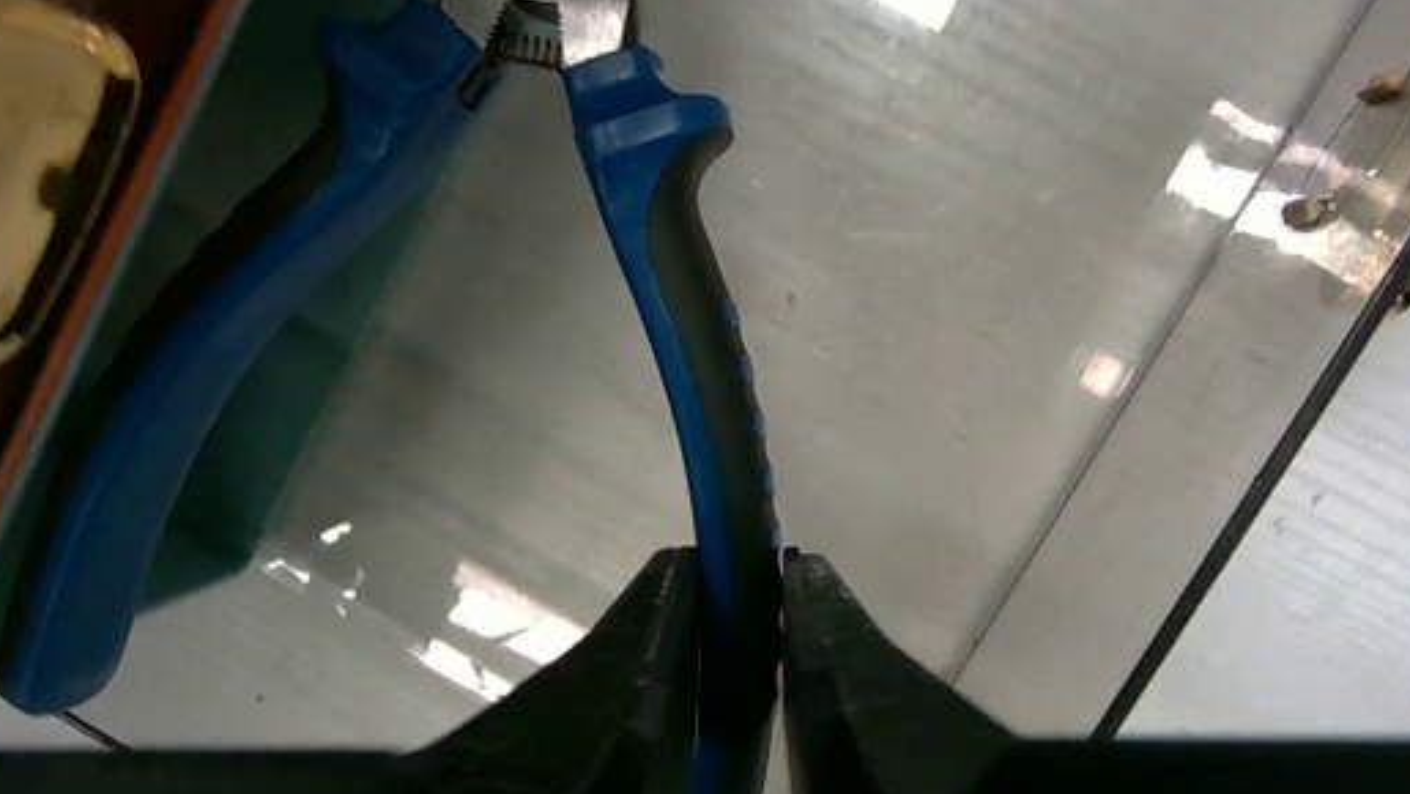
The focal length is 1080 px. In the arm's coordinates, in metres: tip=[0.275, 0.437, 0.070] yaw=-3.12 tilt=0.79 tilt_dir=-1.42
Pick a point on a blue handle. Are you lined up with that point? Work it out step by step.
Blue handle: pixel (398, 121)
Spot straight below the gripper: (738, 576)
Error right in the picture: about -0.037 m
Error up in the picture: about 0.058 m
Picture right, in the arm's axes = (cos(yaw), sin(yaw)) = (cos(-3.12), sin(-3.12)) = (-1.000, -0.022)
Picture up, in the arm's axes = (-sin(yaw), cos(yaw)) = (0.022, -1.000)
Move = error right * picture right + error up * picture up = -0.037 * (-1.000, -0.022) + 0.058 * (0.022, -1.000) = (0.038, -0.057) m
Goal = tip + move = (0.275, 0.437) + (0.038, -0.057) = (0.313, 0.380) m
Distance to move = sqrt(0.038^2 + (-0.057)^2) = 0.069 m
Lined up (within 0.02 m)? 0.069 >= 0.02, so no
